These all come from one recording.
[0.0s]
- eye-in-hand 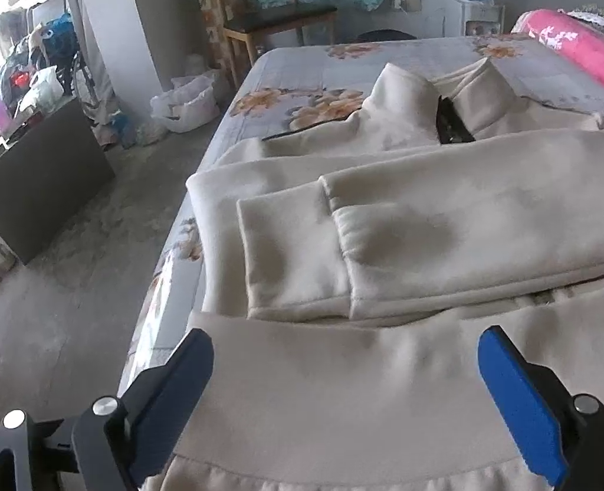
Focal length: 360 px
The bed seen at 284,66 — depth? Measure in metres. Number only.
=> 0.569
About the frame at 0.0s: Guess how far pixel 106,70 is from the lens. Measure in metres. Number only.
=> 1.472
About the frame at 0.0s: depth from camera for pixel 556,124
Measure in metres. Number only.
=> 0.316
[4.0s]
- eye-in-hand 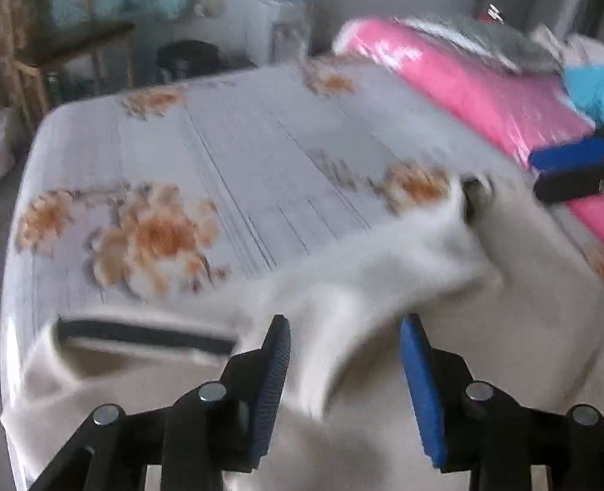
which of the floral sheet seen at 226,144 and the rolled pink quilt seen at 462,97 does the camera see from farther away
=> rolled pink quilt
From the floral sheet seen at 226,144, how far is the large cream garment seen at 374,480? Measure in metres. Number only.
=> 0.359
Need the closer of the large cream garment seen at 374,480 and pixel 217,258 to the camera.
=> large cream garment seen at 374,480
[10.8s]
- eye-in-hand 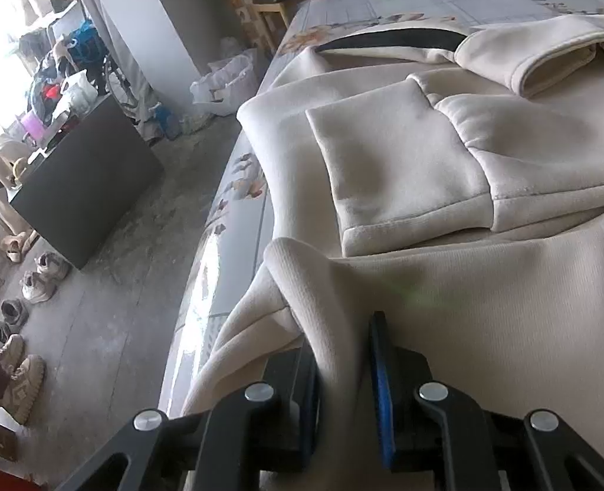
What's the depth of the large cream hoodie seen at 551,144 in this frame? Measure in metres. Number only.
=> 0.134
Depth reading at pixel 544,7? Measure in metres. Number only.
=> 0.272
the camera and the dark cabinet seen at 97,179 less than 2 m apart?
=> Yes
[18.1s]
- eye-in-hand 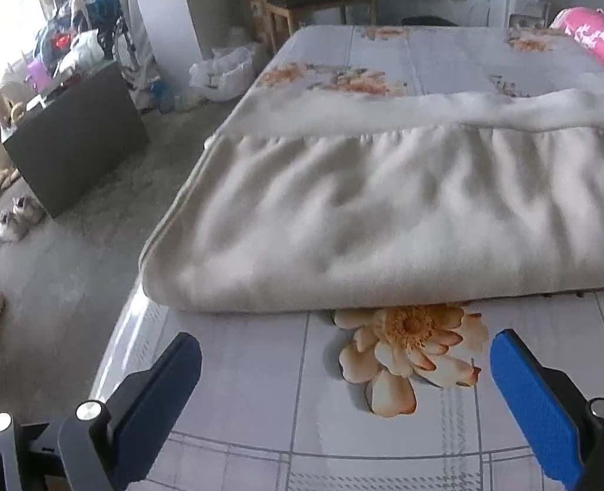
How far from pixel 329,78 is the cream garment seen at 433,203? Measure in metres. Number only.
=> 0.343
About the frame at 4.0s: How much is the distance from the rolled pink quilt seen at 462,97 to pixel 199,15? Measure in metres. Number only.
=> 1.551
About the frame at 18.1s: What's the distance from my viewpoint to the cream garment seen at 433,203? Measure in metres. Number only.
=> 0.230
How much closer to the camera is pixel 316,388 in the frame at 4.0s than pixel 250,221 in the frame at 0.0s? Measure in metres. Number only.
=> 0.070
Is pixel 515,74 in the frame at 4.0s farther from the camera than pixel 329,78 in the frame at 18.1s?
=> Yes
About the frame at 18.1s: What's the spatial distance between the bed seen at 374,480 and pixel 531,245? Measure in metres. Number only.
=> 0.163
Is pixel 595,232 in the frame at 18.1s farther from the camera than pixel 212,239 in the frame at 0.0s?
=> No
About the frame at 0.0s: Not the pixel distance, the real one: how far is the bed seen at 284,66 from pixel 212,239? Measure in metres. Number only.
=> 0.432
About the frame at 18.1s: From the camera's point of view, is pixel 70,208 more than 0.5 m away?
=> Yes
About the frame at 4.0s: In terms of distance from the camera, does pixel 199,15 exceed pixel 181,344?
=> Yes
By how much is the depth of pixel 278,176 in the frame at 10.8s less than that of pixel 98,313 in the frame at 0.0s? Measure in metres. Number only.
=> 0.730
